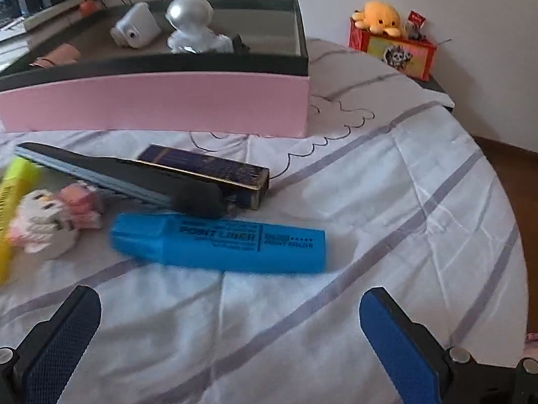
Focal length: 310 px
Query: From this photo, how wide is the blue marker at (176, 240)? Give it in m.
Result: 0.021 meters
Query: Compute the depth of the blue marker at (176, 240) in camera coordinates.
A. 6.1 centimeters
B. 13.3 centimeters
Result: B.
